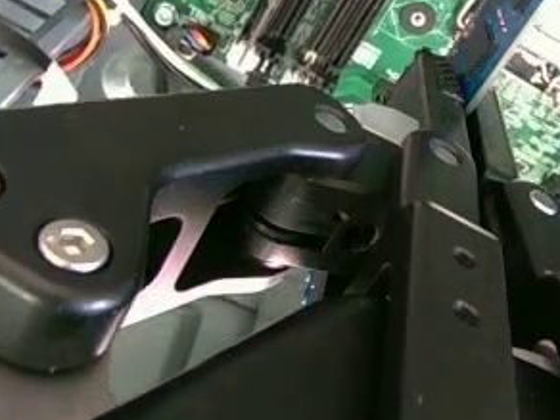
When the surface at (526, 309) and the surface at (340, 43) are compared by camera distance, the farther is the surface at (340, 43).
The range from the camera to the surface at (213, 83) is 27 cm.
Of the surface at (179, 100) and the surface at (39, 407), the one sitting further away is the surface at (179, 100).
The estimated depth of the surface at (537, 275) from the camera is 11 cm.
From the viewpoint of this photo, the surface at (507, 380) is 8 cm away.
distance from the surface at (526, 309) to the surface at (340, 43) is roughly 16 cm
